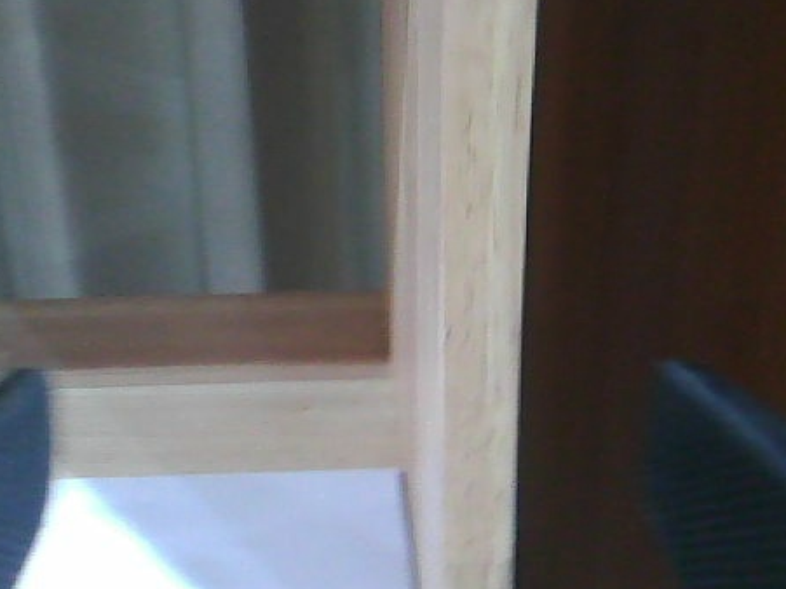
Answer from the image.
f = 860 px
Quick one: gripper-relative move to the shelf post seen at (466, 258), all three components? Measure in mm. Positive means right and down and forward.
[21, -7, 42]
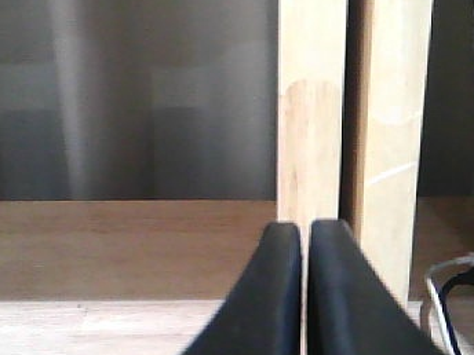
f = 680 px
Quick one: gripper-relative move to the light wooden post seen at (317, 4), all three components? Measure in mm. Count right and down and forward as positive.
[6, -22, 100]
